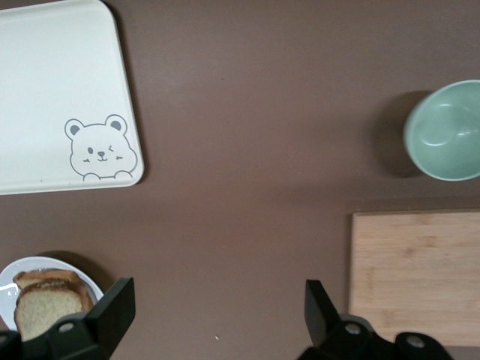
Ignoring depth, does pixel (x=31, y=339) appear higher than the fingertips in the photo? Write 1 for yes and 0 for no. 0
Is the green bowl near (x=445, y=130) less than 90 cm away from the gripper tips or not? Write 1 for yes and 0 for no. 1
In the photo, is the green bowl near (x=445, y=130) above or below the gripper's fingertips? above
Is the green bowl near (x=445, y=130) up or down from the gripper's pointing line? up
